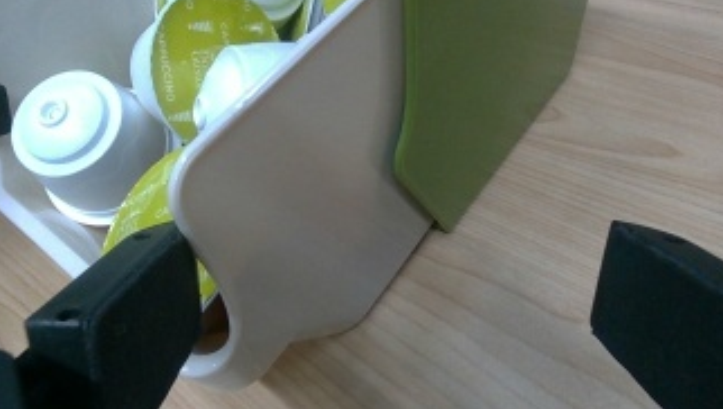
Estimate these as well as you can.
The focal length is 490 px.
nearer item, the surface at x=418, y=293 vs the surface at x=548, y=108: The surface at x=418, y=293.
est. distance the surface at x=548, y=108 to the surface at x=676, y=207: 72 mm.
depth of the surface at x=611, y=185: 203 mm.
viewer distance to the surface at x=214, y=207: 83 mm.
